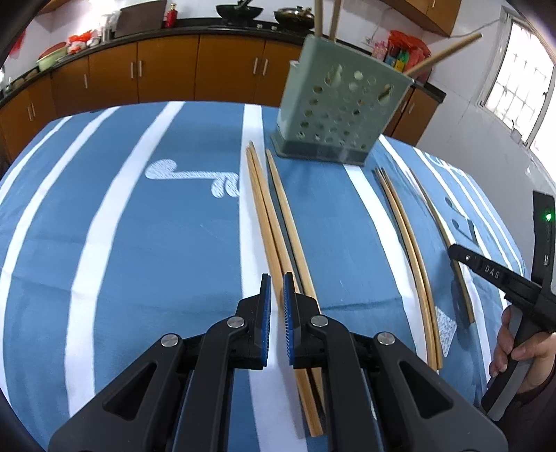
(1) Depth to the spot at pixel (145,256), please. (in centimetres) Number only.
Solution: 13.2
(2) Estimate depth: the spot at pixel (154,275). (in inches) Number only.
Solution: 4.9
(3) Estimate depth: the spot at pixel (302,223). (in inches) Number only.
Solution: 7.2
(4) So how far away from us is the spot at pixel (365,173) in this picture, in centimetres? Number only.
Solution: 26.5
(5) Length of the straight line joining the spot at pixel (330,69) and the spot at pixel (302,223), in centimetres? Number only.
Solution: 14.9
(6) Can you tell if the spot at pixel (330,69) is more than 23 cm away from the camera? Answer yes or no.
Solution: no
